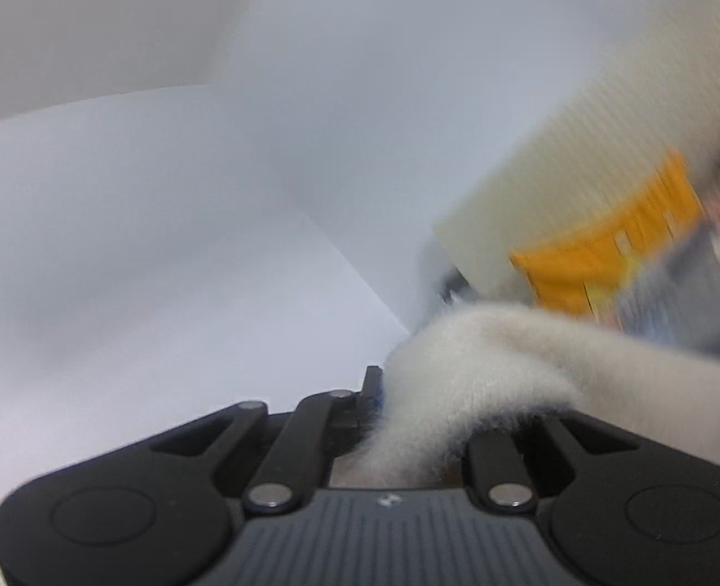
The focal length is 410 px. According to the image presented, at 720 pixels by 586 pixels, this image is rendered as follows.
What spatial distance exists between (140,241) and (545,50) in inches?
61.13

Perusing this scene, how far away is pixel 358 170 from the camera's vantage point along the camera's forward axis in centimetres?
173.1

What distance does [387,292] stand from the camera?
1905mm

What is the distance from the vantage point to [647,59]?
834 millimetres

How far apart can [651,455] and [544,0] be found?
4.913 ft

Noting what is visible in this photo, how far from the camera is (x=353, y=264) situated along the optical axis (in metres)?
1.956

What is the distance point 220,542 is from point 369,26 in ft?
5.773

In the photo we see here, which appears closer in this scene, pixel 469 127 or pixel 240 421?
pixel 240 421

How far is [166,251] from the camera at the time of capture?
137.1cm

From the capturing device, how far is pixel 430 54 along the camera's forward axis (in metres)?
1.334

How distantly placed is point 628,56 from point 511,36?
0.426 metres

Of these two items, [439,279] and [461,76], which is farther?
[439,279]

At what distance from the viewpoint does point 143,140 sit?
4.959 ft

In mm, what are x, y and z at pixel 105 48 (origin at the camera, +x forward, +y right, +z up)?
(1253, -1106, 1002)

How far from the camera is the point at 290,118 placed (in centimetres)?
180.0

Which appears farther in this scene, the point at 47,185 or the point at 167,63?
the point at 167,63

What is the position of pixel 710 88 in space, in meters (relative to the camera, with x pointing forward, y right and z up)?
(0.736, 0.999, 0.586)

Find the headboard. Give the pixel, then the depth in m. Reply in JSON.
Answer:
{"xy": [634, 118], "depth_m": 0.930}
